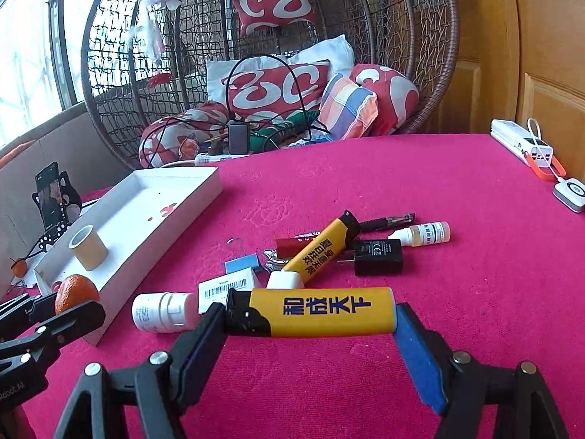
<question>Toward the yellow lighter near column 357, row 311 in the image: is the small vial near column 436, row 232 moved up or down?</question>
<answer>Down.</answer>
<question>Hey, quick question: would the yellow lighter be narrow enough for the gripper if the fingers open to 2 inches?</question>
<answer>Yes.</answer>
<question>Seen from the camera, does the yellow lighter appear farther or closer than the small vial?</question>
<answer>Closer.</answer>
